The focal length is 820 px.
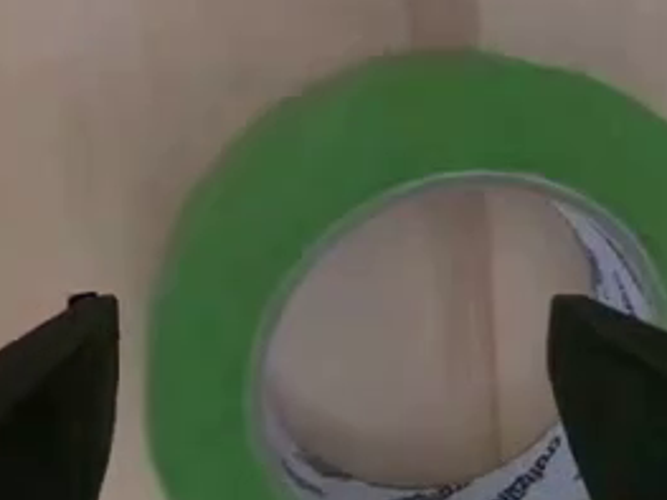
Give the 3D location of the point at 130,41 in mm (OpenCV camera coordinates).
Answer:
(-39, -40, 153)

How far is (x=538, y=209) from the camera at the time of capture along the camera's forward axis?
0.179 metres

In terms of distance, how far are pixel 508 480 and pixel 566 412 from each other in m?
0.090

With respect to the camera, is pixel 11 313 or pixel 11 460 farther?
pixel 11 313

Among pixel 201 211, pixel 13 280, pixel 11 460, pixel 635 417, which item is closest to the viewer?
pixel 11 460

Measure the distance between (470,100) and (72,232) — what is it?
8.2cm

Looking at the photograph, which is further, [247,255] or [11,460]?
[247,255]

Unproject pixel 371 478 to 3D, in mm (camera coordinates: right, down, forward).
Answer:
(8, 51, 191)

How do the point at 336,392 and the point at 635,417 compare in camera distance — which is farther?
the point at 336,392

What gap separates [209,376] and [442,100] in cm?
6.5

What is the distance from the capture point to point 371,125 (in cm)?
14.2

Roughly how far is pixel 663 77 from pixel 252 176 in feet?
0.300

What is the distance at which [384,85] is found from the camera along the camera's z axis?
0.140m

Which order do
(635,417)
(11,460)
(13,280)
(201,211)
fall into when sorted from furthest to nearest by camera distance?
(13,280) > (201,211) > (635,417) > (11,460)

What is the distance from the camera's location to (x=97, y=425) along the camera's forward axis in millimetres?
95

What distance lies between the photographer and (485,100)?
14.4 centimetres

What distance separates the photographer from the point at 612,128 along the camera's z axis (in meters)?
0.149

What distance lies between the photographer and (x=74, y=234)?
0.163 metres

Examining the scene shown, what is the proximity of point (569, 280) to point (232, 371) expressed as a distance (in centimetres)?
7.9

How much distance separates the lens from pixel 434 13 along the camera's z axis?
6.37 inches

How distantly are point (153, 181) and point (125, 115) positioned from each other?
0.047 feet

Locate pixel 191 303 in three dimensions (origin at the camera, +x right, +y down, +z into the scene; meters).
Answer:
(-0.026, 0.009, 0.146)

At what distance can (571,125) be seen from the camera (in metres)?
0.147
